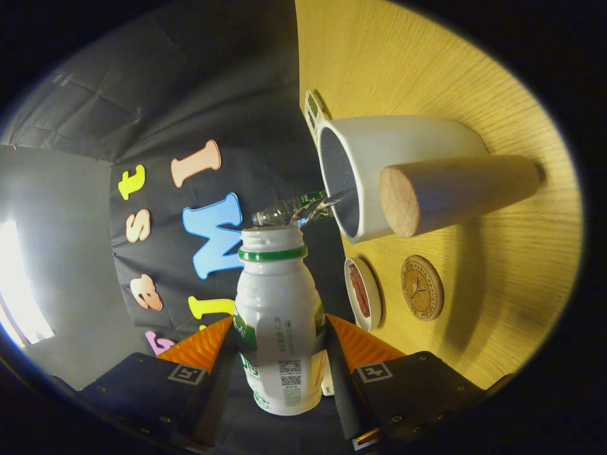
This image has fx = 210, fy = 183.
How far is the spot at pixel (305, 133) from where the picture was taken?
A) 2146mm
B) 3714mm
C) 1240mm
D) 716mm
D
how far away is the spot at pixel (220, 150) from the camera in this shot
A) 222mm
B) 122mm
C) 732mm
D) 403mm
C
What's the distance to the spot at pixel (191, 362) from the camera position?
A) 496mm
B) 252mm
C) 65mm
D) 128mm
C
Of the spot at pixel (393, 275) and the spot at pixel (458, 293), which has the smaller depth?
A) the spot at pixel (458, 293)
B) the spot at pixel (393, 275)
A
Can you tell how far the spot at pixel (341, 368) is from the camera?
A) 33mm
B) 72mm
B
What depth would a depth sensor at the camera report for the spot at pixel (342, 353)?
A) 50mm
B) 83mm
B
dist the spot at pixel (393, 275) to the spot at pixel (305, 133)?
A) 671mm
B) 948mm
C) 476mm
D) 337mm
A
